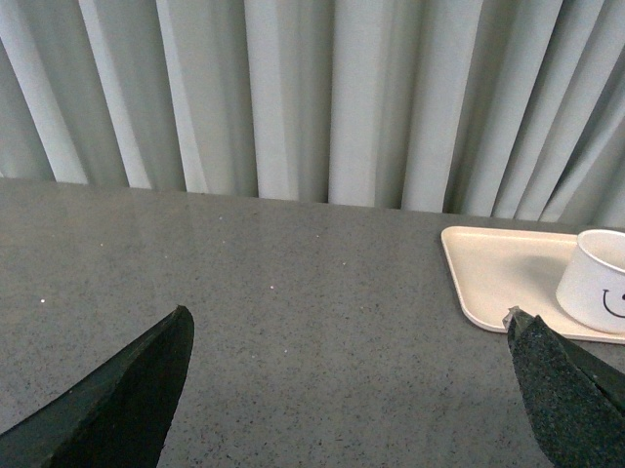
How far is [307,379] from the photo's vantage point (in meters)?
0.371

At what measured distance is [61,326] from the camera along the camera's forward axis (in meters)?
0.428

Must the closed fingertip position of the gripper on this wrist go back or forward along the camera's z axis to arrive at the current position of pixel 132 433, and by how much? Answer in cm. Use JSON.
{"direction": "back", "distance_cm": 2.9}

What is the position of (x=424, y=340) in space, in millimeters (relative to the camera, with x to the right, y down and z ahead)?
(120, 108, 415)

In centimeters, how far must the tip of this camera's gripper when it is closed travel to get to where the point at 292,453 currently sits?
25.6

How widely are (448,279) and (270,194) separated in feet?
1.161

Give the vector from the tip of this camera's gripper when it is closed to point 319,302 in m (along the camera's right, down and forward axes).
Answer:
(0.001, 0.054, 0.366)

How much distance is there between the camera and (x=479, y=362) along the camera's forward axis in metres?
0.391

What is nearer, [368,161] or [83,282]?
[83,282]

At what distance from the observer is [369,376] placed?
1.226ft

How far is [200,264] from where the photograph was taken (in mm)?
534

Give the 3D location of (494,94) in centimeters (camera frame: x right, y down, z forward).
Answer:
(27.0, -21.5, 57.1)

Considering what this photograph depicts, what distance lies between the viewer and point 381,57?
0.557 m

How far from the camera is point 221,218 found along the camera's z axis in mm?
656

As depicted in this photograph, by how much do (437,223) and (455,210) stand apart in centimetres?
8.1

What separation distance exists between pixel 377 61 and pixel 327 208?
0.827ft

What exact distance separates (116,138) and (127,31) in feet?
0.646

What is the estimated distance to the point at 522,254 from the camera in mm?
562

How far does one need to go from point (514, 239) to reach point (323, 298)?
1.092 feet

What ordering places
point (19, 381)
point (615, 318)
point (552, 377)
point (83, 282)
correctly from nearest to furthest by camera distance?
point (552, 377) < point (19, 381) < point (615, 318) < point (83, 282)

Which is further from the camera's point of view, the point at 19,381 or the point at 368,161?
the point at 368,161

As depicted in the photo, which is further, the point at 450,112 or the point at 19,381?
the point at 450,112

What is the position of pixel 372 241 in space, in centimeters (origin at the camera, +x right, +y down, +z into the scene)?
(9.3, 0.3, 59.6)

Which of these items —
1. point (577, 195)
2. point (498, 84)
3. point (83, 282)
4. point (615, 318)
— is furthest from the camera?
point (577, 195)

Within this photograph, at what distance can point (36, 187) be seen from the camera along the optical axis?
760 millimetres

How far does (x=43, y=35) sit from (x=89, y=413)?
0.745m

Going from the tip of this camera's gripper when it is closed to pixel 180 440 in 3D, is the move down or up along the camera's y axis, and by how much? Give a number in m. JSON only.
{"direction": "down", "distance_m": 0.143}
